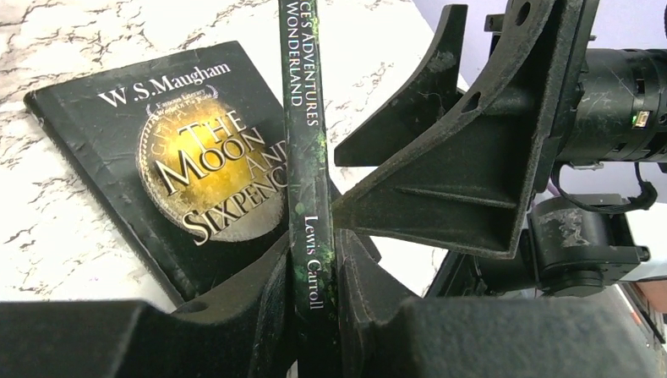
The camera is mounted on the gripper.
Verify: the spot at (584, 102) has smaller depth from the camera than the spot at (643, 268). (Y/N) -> Y
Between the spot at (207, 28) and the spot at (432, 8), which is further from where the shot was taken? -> the spot at (432, 8)
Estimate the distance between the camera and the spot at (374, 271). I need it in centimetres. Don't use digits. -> ten centimetres
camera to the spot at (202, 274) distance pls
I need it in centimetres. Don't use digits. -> twenty-two centimetres
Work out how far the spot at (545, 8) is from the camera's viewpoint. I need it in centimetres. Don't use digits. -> twelve centimetres
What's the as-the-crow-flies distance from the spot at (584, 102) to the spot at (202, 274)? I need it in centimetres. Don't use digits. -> twenty-two centimetres
